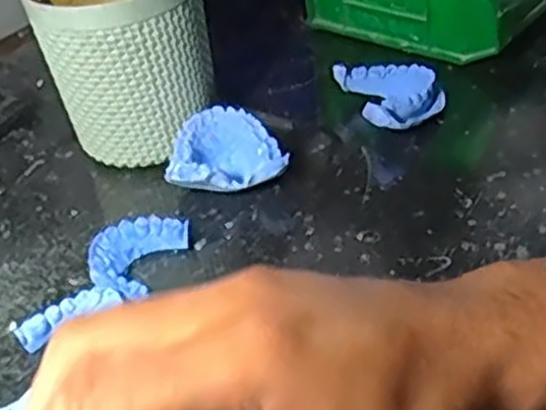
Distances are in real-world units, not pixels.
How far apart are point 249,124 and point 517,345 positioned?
254mm

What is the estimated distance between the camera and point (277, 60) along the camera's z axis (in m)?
0.556

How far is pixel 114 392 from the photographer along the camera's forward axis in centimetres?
19.7

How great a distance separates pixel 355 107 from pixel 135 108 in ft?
0.453

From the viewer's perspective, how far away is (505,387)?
223 millimetres

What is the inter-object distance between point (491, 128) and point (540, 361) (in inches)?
9.88

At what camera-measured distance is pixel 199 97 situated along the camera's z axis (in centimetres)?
45.9

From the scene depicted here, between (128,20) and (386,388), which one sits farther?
(128,20)

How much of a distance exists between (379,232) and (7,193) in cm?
22.9

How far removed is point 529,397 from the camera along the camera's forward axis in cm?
22.4

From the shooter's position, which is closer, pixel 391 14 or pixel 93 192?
pixel 93 192

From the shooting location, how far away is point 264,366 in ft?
0.646

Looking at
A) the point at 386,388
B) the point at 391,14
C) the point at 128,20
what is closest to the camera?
the point at 386,388

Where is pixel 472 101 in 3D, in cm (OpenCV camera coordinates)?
(12.8, -6.6, 47.5)

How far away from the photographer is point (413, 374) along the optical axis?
21.0 cm

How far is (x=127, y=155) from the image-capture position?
46.2 centimetres

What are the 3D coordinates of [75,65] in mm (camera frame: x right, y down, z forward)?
(-107, -77, 428)

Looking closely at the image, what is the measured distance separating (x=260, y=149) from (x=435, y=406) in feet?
0.797

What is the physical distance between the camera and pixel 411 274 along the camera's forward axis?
1.214 feet

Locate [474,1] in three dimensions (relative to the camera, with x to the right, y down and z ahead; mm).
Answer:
(131, -132, 479)

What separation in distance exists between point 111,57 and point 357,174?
0.150 metres

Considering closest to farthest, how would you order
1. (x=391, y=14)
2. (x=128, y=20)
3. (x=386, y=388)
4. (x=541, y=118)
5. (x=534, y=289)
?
(x=386, y=388), (x=534, y=289), (x=128, y=20), (x=541, y=118), (x=391, y=14)

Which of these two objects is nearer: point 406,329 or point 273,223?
point 406,329
